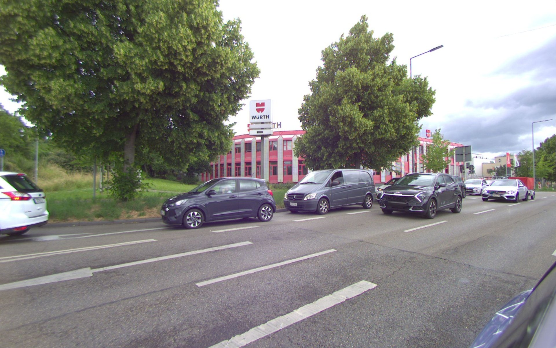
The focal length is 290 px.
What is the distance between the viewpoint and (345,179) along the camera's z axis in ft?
41.0

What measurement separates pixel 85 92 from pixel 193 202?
5.69m

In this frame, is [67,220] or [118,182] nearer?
[67,220]

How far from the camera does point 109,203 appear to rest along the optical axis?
1115 cm

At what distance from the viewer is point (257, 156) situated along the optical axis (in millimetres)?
42040

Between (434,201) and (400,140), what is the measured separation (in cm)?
1208

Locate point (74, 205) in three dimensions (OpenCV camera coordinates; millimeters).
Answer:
(-7276, 1203, 10471)

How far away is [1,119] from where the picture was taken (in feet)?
88.8

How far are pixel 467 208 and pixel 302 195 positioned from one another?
7802mm

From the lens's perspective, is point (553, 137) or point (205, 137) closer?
point (205, 137)

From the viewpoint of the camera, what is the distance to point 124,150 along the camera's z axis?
1224 cm

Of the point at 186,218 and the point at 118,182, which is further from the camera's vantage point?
the point at 118,182

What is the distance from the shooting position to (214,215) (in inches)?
341

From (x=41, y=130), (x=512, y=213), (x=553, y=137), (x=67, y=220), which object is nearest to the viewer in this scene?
(x=67, y=220)

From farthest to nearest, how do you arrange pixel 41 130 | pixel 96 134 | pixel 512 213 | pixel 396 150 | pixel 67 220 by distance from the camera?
pixel 396 150
pixel 96 134
pixel 512 213
pixel 41 130
pixel 67 220

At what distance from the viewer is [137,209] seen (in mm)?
11050

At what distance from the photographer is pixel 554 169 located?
50894 mm

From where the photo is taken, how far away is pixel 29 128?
10.7 metres

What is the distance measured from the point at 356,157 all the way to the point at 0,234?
63.0ft

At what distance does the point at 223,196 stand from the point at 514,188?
1856cm

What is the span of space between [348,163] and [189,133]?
42.5ft

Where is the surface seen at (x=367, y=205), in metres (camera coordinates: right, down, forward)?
(4.36, 1.55, 13.39)

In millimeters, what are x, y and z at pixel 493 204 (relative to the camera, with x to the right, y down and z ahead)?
(11897, 1735, 15604)
